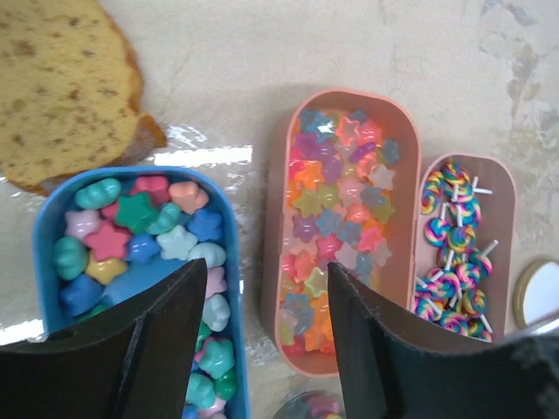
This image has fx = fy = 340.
Prompt: From the camera, how far is the spot at pixel column 195, row 92?
(1) 8.4cm
(2) 22.8cm
(3) 5.1cm
(4) 13.8cm
Response: 2

Prompt: In this picture, how far from the camera is the spot at pixel column 415, row 335?
(1) 14.4cm
(2) 28.8cm
(3) 7.2cm
Response: 3

Prompt: Can you see whether the spot at pixel column 487, row 143 or the spot at pixel column 266, row 230 is farther from the camera?
(1) the spot at pixel column 266, row 230
(2) the spot at pixel column 487, row 143
Response: 2

Prompt: How distant is the spot at pixel column 422, row 356 from the spot at pixel column 195, row 92?
(1) 36.6cm
(2) 7.9cm
(3) 13.2cm
(4) 22.0cm
Response: 4

Prompt: What's the length of the vector from the spot at pixel column 487, row 143 to the spot at pixel column 162, row 357?
(1) 33.6cm
(2) 73.7cm
(3) 161.4cm
Response: 1

